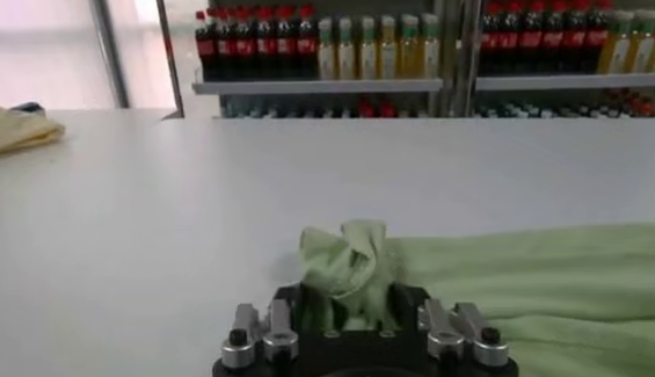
**From where this photo was taken, how far away is the spot at pixel (500,15)? Use a full sentence.**
The spot at pixel (500,15) is at a depth of 1.27m.

**From where this photo was taken, how far away is the spot at pixel (620,78)? Use a full sentence.**
The spot at pixel (620,78) is at a depth of 1.27m.

**From where this photo was taken, how far away is the spot at pixel (89,171)? Use a full sentence.**
The spot at pixel (89,171) is at a depth of 0.44m.

**From where this photo was taken, how far away is the spot at pixel (166,259)? Use a full sentence.**
The spot at pixel (166,259) is at a depth of 0.28m.

**From where this photo was taken, how far away is the spot at pixel (517,115)? Use a full sentence.**
The spot at pixel (517,115) is at a depth of 1.39m.

**From where this photo was taken, how far away is the spot at pixel (408,55)? Use a full sentence.**
The spot at pixel (408,55) is at a depth of 1.33m.

**Is the spot at pixel (378,63) less than 3m out from the lens?**
yes

